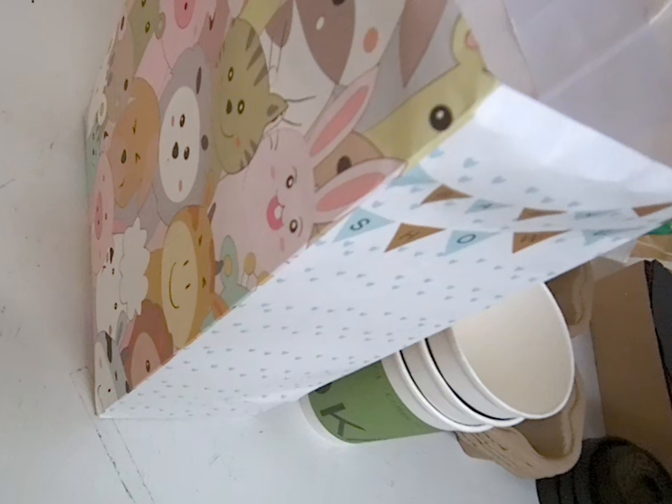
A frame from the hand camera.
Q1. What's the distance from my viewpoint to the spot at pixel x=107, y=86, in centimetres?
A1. 32.6cm

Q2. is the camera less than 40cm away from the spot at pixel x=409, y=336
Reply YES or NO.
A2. YES

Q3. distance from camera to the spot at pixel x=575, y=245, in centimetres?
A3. 21.9cm

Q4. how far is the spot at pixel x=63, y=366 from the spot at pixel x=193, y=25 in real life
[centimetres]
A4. 19.1cm

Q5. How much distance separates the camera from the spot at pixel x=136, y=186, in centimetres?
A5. 27.6cm

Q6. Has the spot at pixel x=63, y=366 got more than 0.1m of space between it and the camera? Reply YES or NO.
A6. YES

